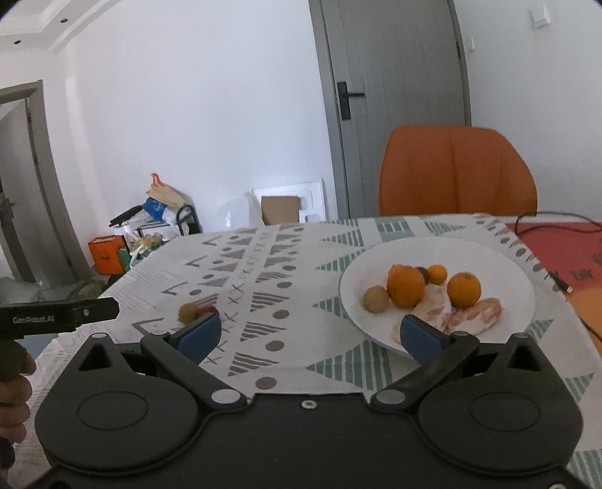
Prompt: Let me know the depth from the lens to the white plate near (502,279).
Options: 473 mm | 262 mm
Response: 262 mm

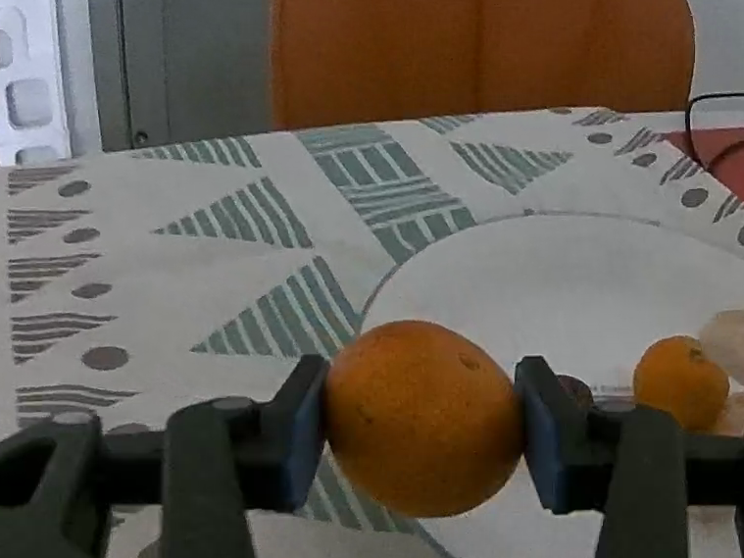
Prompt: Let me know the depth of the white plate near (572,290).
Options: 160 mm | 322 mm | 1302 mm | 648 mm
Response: 322 mm

